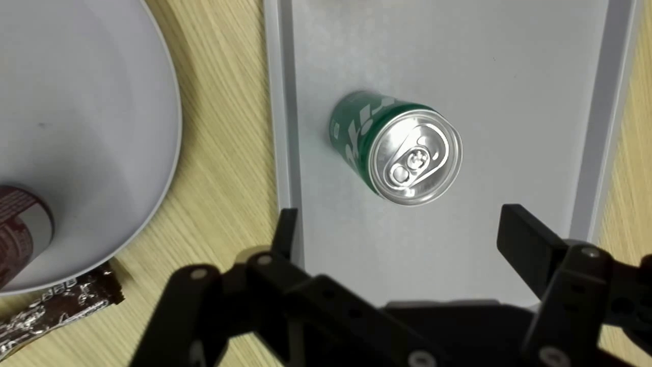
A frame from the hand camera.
Quick one: depth of the can located at (356, 128)?
Maybe 22.2 centimetres.

Quick one: depth of the spot at pixel (450, 37)?
Maybe 29.3 centimetres.

Quick one: depth of the spot at pixel (151, 218)?
Maybe 28.8 centimetres.

